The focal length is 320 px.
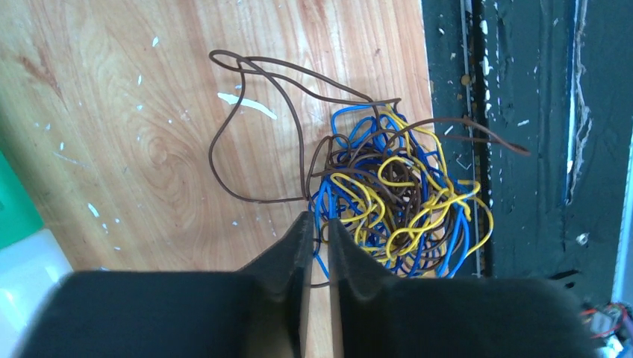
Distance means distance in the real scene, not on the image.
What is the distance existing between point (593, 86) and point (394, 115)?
14.9 centimetres

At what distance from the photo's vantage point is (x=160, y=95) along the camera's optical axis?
0.171 metres

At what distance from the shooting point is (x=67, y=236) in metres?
0.183

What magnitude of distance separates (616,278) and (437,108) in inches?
9.55

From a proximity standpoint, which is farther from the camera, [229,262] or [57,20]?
[229,262]

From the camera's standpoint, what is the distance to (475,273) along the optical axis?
10.72 inches

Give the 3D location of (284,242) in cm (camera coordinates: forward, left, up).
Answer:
(10.7, 1.2, -2.0)

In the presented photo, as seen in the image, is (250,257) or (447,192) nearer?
(447,192)

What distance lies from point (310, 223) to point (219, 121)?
0.090 m

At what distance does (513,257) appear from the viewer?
0.258 metres

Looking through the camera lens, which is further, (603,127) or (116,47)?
(603,127)

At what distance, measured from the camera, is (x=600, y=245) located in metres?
0.269

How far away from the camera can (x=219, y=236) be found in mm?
202

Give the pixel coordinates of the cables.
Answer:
(395, 194)

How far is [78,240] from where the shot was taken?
186mm

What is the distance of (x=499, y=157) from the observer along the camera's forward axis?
0.746ft

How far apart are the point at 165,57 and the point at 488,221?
24.0 centimetres

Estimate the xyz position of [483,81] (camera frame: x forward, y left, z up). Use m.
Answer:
(0.208, -0.105, 0.066)
